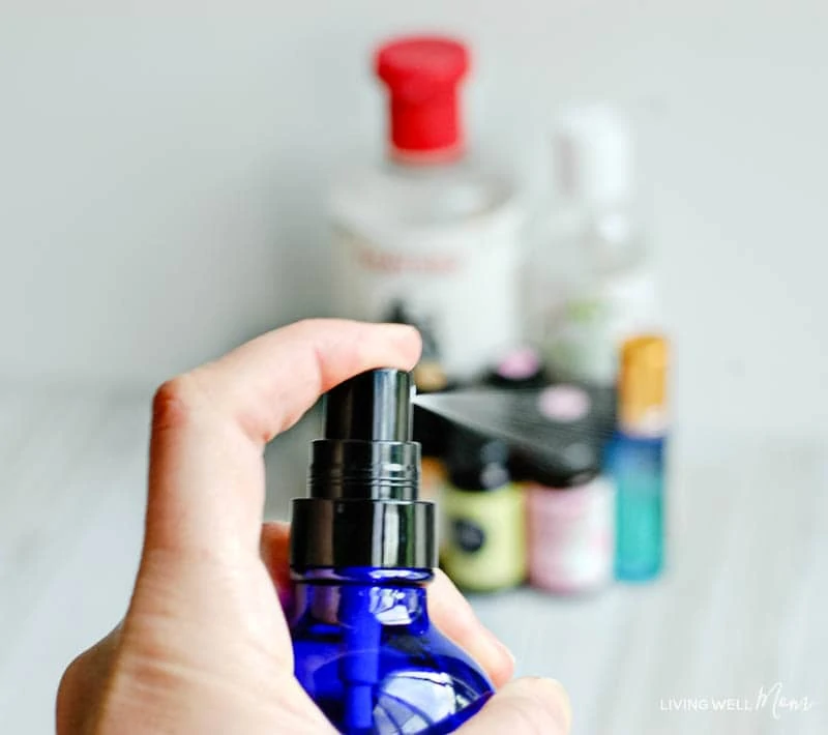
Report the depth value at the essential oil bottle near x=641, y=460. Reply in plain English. The essential oil bottle near x=641, y=460 has a depth from the camera of 79.0 cm.
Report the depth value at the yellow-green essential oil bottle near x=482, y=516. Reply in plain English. The yellow-green essential oil bottle near x=482, y=516 has a depth from the camera of 78.3 cm.
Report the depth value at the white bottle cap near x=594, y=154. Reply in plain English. The white bottle cap near x=594, y=154 has a depth from the camera of 78.9 cm.
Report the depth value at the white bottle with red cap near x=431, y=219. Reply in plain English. The white bottle with red cap near x=431, y=219 has a depth from the camera of 81.9 cm.
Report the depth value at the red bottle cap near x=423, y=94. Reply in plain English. The red bottle cap near x=423, y=94 has a depth from the camera of 78.9 cm.
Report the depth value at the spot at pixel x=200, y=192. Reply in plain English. The spot at pixel x=200, y=192 has a depth from the camera of 85.6 cm.
